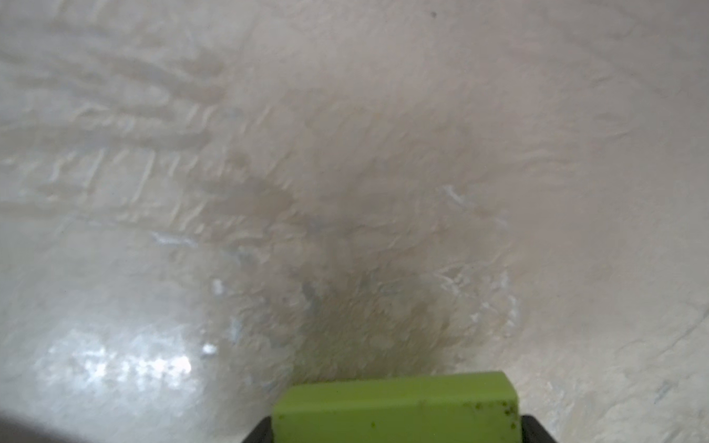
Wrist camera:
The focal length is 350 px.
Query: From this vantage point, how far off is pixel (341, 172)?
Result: 93 mm
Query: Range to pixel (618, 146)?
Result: 104 mm
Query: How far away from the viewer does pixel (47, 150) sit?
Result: 83 mm
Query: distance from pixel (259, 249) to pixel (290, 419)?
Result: 39 mm
